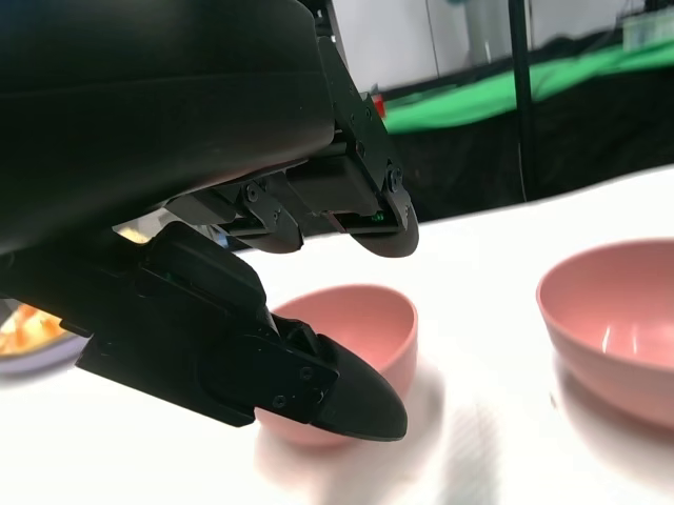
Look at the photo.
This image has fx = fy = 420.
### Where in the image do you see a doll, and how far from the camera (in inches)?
I can't tell, because I don't see any doll.

### Do you see a white desk anywhere?
yes

